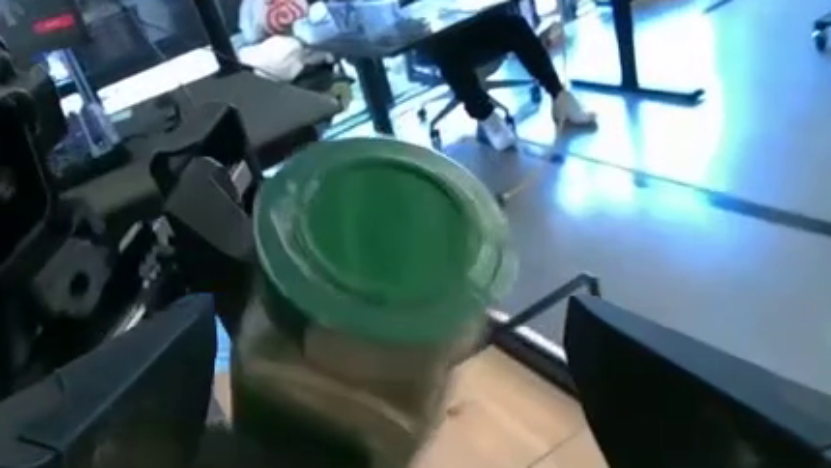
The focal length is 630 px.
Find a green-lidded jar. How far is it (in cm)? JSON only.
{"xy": [381, 227], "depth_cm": 10.9}
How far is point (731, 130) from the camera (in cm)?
249.6
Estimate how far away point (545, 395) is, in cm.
60.8
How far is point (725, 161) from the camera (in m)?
2.32
